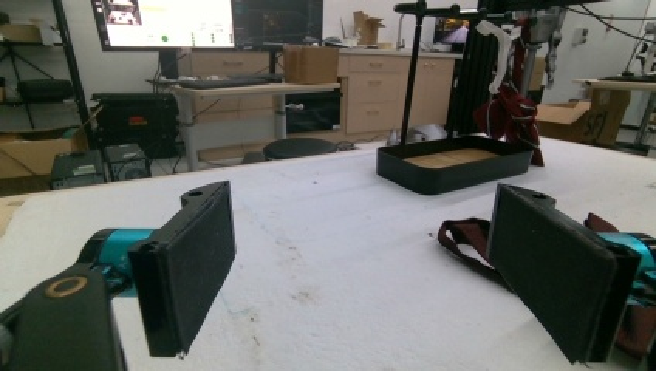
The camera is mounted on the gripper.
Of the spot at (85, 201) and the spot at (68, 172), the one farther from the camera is the spot at (68, 172).
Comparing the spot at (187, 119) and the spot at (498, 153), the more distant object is the spot at (187, 119).
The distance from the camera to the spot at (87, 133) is 218cm.
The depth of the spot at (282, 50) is 186cm.
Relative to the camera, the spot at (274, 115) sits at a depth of 210cm.
